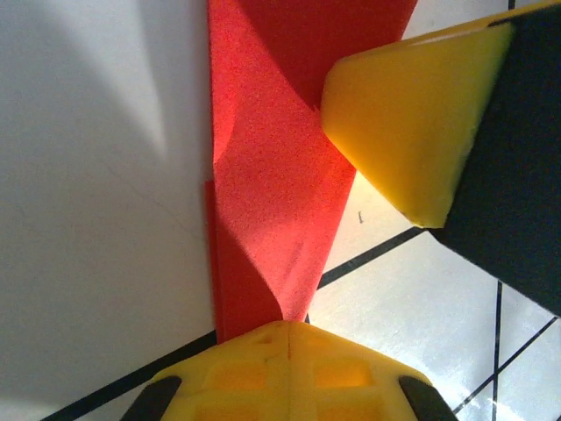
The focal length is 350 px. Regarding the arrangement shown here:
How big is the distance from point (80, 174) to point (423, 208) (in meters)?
0.062

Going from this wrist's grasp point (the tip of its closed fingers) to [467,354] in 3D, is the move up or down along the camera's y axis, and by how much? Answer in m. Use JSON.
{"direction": "down", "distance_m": 0.029}

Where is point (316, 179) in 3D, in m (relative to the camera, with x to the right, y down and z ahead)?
(0.009, -0.008, 0.087)

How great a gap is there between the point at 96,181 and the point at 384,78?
0.056 metres

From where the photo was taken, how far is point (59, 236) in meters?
0.062

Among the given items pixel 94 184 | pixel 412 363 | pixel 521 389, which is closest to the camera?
pixel 94 184

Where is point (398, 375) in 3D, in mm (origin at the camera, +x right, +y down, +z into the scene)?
(22, 30, 64)

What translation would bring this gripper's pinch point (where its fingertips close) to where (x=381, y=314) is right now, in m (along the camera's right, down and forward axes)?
(0.033, 0.000, 0.021)

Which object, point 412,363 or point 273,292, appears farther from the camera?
point 412,363

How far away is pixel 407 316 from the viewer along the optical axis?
0.122m

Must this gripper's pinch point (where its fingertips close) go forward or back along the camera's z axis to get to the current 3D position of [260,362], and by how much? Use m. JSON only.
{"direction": "back", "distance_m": 0.023}

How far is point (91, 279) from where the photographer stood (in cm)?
6.7

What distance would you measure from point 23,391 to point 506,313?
0.605 ft

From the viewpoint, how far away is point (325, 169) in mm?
87

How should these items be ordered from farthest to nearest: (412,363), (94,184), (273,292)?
1. (412,363)
2. (273,292)
3. (94,184)

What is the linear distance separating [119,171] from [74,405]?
49mm

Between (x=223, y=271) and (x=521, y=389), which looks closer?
(x=223, y=271)

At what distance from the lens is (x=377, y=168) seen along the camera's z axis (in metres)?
0.068

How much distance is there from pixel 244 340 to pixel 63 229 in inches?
1.73

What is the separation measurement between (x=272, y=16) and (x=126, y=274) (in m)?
0.061

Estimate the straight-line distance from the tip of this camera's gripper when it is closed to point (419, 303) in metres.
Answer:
0.058

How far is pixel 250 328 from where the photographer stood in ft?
0.285

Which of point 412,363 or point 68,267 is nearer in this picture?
point 68,267

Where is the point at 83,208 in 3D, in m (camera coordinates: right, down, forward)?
(-0.036, -0.001, 0.063)

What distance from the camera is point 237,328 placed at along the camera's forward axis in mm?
85

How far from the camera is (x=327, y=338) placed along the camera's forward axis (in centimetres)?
7.9

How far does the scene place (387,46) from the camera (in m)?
0.069
